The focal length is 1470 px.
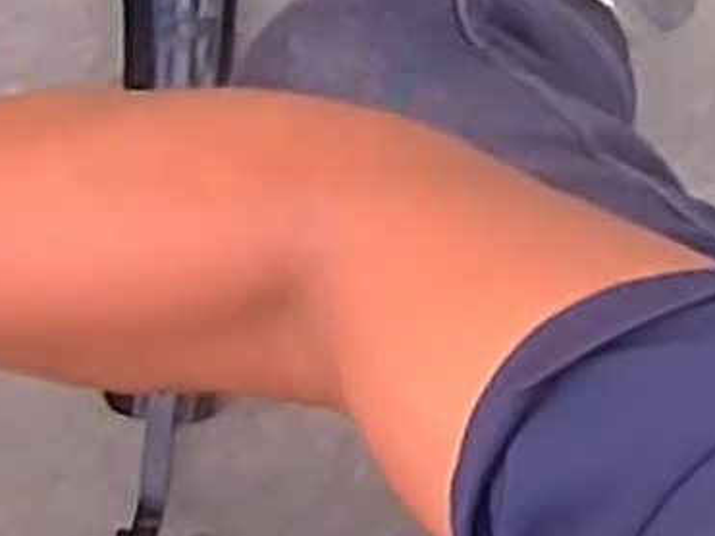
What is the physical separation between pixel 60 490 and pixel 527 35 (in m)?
0.563

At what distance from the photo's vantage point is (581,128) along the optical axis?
1.535 feet

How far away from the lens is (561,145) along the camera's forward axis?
461 mm

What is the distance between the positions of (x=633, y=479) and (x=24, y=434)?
75.8 cm

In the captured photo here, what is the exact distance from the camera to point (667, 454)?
0.253 m

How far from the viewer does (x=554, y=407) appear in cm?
27.8

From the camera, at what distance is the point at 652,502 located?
0.249 m

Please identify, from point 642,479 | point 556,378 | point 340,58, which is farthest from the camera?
point 340,58

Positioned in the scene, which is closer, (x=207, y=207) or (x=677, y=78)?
(x=207, y=207)

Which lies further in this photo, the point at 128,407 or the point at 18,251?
the point at 128,407

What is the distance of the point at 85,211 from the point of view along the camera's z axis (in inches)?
14.53

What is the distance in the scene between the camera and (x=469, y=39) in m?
0.469

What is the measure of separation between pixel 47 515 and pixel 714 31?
0.526m

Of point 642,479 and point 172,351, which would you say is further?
point 172,351

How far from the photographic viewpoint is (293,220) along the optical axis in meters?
0.359

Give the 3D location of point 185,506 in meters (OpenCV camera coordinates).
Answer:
(-0.111, 0.154, 0.942)

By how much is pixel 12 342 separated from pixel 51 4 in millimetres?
589

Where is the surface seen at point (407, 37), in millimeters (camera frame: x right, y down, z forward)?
(15, -71, 464)

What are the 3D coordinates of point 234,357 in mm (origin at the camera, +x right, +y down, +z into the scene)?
(-33, 24, 388)

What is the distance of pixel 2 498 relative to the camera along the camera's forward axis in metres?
0.956

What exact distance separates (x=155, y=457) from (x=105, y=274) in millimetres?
584

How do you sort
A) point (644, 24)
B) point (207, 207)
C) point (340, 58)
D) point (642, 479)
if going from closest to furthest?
1. point (642, 479)
2. point (207, 207)
3. point (340, 58)
4. point (644, 24)

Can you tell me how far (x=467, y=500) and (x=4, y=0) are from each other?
2.489 feet
